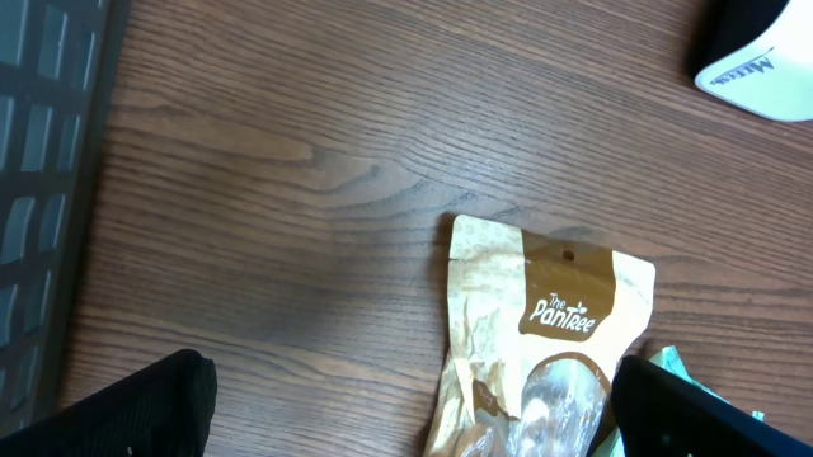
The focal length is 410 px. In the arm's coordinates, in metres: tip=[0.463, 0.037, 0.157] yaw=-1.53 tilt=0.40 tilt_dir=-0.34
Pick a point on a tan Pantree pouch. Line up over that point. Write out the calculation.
Tan Pantree pouch: at (551, 296)
Going straight down, the gripper lands at: (366, 261)
Error right in the picture: about 0.103 m
Error up in the picture: about -0.016 m
Picture right, in the arm's axes = (cos(yaw), sin(yaw)) = (cos(-1.53), sin(-1.53)) = (0.041, -0.999)
Picture up, in the arm's axes = (-sin(yaw), cos(yaw)) = (0.999, 0.041)
Move = error right * picture right + error up * picture up = 0.103 * (0.041, -0.999) + (-0.016) * (0.999, 0.041) = (-0.012, -0.104) m
Target = tip + move = (0.463, 0.037) + (-0.012, -0.104) = (0.451, -0.067) m
Length of the move = sqrt((-0.012)^2 + (-0.104)^2) = 0.105 m
Lined up already (within 0.02 m)? 0.105 >= 0.02, so no
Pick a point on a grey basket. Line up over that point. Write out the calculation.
Grey basket: at (60, 33)
Going straight down, the gripper lands at: (366, 261)
Error right in the picture: about -0.122 m
Error up in the picture: about 0.103 m
Picture right, in the arm's axes = (cos(yaw), sin(yaw)) = (cos(-1.53), sin(-1.53)) = (0.041, -0.999)
Picture up, in the arm's axes = (-sin(yaw), cos(yaw)) = (0.999, 0.041)
Move = error right * picture right + error up * picture up = -0.122 * (0.041, -0.999) + 0.103 * (0.999, 0.041) = (0.098, 0.126) m
Target = tip + move = (0.463, 0.037) + (0.098, 0.126) = (0.561, 0.163) m
Length of the move = sqrt(0.098^2 + 0.126^2) = 0.160 m
Lined up already (within 0.02 m)? 0.160 >= 0.02, so no
